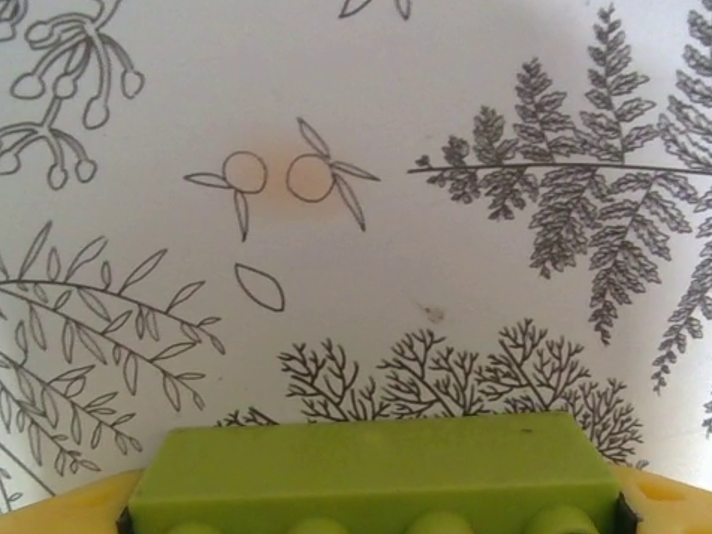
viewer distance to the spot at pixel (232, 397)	3.5 inches.
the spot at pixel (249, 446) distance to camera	3.3 inches.
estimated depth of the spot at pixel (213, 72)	3.1 inches.
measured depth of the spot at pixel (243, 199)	3.3 inches.
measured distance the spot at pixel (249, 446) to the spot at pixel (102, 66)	2.2 inches.
